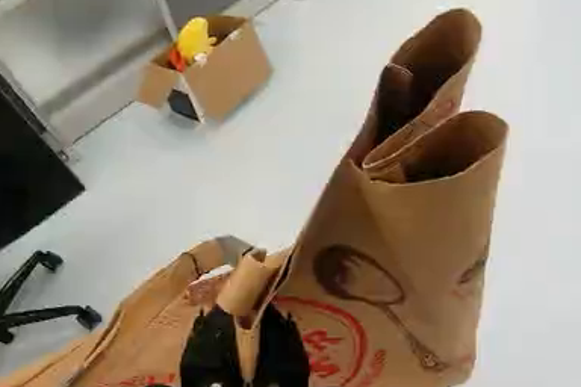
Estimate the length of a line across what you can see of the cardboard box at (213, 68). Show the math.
Real size ≈ 51.2 cm
Endpoints: (167, 104), (256, 36)
Apparent size = √((256 - 167)² + (104 - 36)²) = 112 px
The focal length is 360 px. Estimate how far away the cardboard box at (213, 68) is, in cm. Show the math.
Depth = focal length × real size / apparent size = 360 × 51.2 / 112 = 164.6 cm
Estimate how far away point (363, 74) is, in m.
1.60
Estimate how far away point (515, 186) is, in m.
1.07
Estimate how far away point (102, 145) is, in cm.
191.5
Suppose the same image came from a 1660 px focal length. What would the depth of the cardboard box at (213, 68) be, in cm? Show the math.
Depth = focal length × real size / apparent size = 1660 × 51.2 / 112 = 758.9 cm
